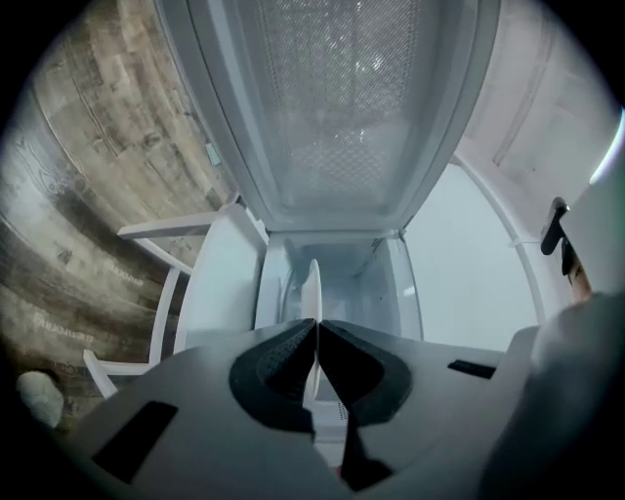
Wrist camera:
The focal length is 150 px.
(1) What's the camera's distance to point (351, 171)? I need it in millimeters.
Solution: 140mm.
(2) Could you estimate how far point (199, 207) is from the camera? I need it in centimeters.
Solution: 54.7cm.
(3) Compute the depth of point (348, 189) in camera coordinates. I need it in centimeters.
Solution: 16.0cm.
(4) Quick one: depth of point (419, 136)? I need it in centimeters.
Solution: 9.5cm.
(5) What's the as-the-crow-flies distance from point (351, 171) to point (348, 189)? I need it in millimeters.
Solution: 24mm.
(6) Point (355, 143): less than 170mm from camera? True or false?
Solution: True.
